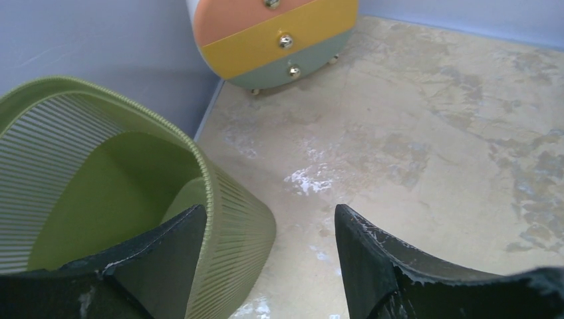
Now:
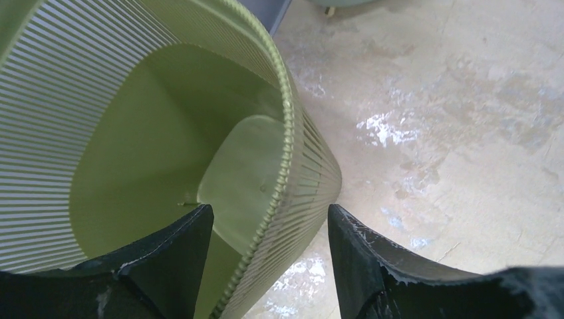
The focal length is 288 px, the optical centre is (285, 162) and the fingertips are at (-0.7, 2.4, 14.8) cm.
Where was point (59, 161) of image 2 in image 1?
[22, 231]
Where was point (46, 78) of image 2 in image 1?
[18, 164]
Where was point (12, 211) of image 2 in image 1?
out of view
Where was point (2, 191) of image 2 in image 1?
out of view
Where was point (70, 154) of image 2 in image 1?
[31, 225]
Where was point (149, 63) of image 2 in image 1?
[105, 146]
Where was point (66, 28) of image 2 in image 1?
[37, 131]
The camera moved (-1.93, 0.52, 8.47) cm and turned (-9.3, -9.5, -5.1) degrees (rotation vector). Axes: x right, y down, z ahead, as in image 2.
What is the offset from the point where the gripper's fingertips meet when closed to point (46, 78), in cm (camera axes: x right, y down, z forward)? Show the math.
Same point in image 1: (18, 164)
Lens distortion: small
With the camera's turn undone = (18, 164) rotated by (9.3, 9.5, 5.1) degrees = (95, 100)
Disparity in x = 95 − 46 = 49 px
Pixels from centre = 95 − 285 = -190 px
Depth = (focal length × move right − pixels from centre × move ahead) / disparity = (288 × (-1.93) − (-190) × 8.47) / 49 = (-555.84 − (-1609.3)) / 49 = 1053.46 / 49 = 21.5 cm
Right of the camera ≈ -18.2 cm
Down from the camera ≈ -6.4 cm
From the fingertips = (right, down, depth) − fingertips = (-18.2, -6.4, 21.5) − (-0.7, 2.4, 14.8) = (-17.5, -8.8, 6.7) cm
Between the fingers? no
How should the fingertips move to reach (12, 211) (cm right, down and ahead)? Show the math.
Same point in image 1: out of view, so can't triangulate
Depth ≈ 22.9 cm
Right of the camera ≈ -22.0 cm
Down from the camera ≈ 4.0 cm
From the fingertips = (right, down, depth) − fingertips = (-22.0, 4.0, 22.9) − (-0.7, 2.4, 14.8) = (-21.3, 1.6, 8.1) cm
Between the fingers? no
